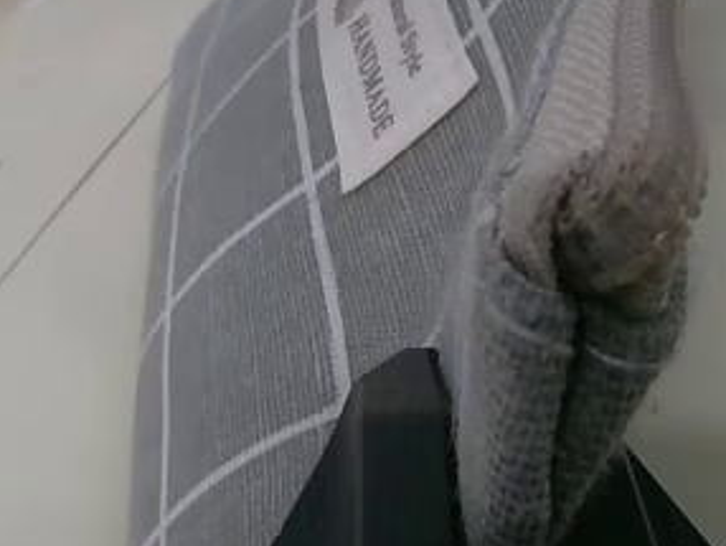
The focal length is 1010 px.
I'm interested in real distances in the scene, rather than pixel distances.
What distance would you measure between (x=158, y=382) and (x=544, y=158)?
0.102m

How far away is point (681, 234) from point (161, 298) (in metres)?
0.118

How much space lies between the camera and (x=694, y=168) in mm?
61

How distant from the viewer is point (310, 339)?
125mm

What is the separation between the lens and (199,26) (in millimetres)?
225

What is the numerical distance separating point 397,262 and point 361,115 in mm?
27

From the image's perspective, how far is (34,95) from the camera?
35.4 cm

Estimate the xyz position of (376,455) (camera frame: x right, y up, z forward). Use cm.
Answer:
(0.1, -1.3, 6.9)

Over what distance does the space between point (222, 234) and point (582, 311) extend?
0.327 ft

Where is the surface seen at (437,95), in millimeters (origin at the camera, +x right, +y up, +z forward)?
(9, 22, 127)

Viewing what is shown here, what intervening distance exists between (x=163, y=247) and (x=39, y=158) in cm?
15.5

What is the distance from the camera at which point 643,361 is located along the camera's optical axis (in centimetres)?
6.2

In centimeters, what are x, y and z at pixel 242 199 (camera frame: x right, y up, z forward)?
(-1.8, 1.1, 15.5)

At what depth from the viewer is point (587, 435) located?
64mm

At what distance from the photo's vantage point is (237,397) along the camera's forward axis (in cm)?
13.1

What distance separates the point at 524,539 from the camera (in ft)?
0.211

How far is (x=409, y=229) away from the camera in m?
0.121

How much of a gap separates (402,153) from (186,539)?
0.184ft
